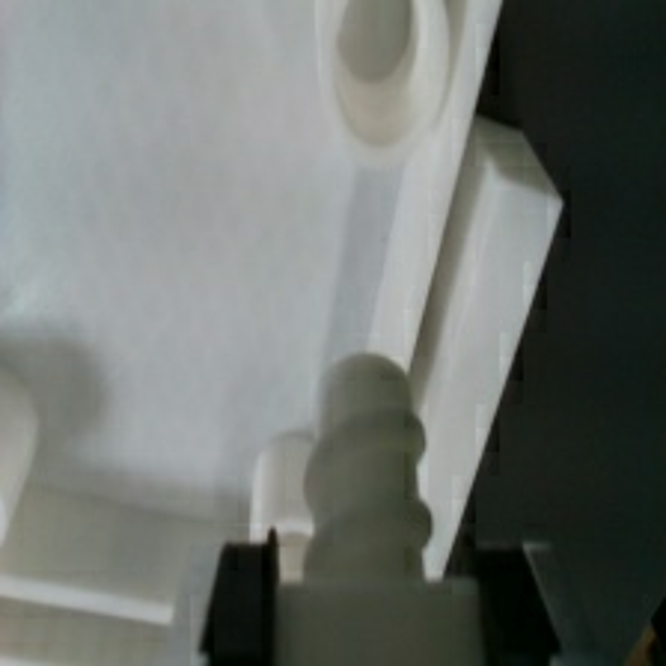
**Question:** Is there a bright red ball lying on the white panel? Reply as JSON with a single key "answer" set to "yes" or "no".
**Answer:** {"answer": "no"}

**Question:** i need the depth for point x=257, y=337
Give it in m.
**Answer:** About 0.174 m.

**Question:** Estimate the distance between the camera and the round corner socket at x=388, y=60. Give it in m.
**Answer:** About 0.145 m.

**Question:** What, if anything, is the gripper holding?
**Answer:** The gripper is holding a white piece with a ridged, screw-like end.

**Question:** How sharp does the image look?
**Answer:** Blurry and low-resolution

